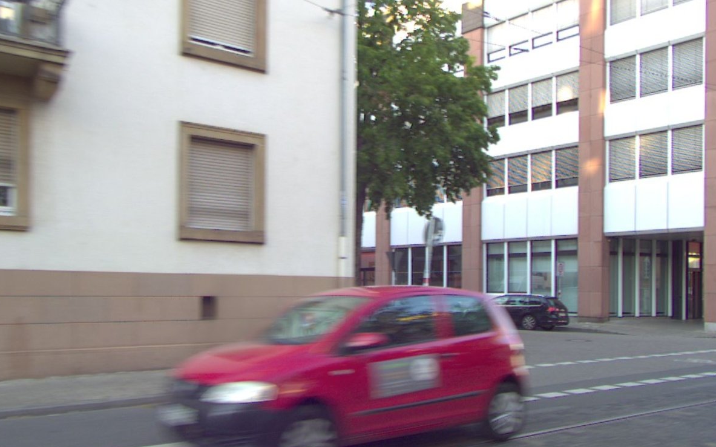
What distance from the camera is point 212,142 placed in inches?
440

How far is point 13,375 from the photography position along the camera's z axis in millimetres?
8450

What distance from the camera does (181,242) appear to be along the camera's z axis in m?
10.4

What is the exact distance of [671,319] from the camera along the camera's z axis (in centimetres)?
2672

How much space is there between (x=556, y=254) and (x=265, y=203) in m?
21.4

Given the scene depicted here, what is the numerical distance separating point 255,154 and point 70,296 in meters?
4.31

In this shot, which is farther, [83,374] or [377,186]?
[377,186]

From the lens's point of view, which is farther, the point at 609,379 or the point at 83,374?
the point at 609,379

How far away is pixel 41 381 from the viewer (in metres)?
8.01

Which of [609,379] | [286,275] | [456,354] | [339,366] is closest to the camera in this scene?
[339,366]

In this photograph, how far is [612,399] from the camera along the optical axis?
824 centimetres

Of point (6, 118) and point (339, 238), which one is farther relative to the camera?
point (339, 238)

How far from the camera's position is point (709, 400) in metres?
8.24

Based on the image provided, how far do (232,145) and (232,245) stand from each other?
1.86 m

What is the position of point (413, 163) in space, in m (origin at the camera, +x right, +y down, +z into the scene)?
(1.55, -1.68, 18.05)

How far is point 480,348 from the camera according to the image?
19.7 feet

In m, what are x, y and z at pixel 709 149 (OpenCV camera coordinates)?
(13.50, -2.67, 25.52)

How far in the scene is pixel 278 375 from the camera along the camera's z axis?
191 inches

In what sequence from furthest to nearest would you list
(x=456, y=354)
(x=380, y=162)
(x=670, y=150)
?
(x=670, y=150) > (x=380, y=162) > (x=456, y=354)

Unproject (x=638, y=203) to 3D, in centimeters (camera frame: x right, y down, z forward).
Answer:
(1173, -72, 2713)

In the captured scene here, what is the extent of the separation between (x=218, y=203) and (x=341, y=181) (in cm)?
277

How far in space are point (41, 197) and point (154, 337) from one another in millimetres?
2908

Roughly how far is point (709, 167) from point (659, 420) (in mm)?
21388
